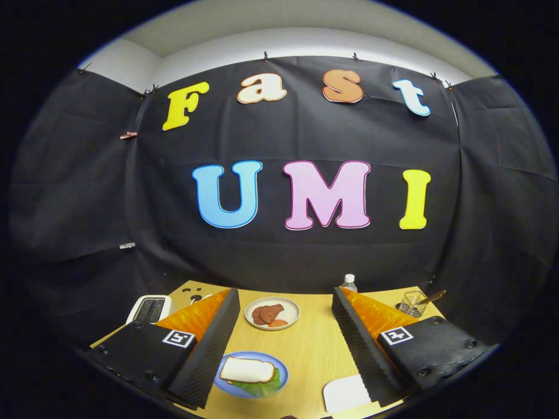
[request] Camera distance of the spot at (279, 229) in cm? Answer in a sentence.
[reply] Seen from the camera, the spot at (279, 229) lies at a depth of 80.6 centimetres.
[request] Point to a bottle. It may not be in the frame, in which case answer null.
[reply] (350, 283)
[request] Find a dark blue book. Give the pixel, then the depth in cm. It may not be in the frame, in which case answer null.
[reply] null
[request] the depth at the spot at (190, 164) in cm? Answer in a sentence.
[reply] The camera is separated from the spot at (190, 164) by 86.9 centimetres.
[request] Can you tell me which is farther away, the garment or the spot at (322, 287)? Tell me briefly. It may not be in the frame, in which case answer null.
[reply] null
